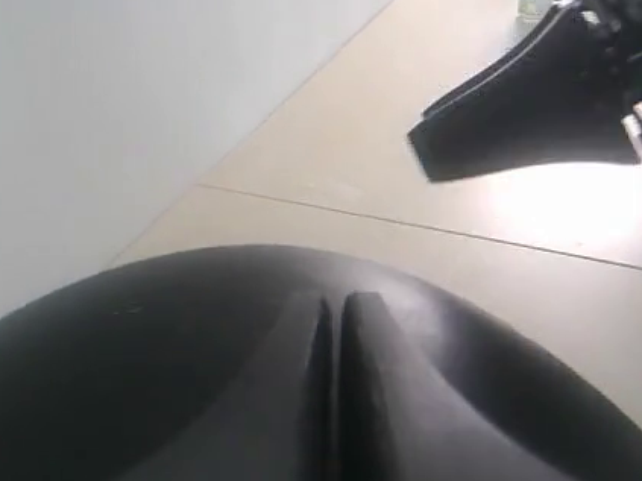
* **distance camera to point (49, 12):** 55.8 cm
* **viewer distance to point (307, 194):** 77.7 cm
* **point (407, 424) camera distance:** 7.9 cm
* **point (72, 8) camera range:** 57.8 cm
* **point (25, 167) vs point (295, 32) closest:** point (25, 167)
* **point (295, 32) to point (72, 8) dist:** 39.6 cm
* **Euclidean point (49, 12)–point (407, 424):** 55.7 cm
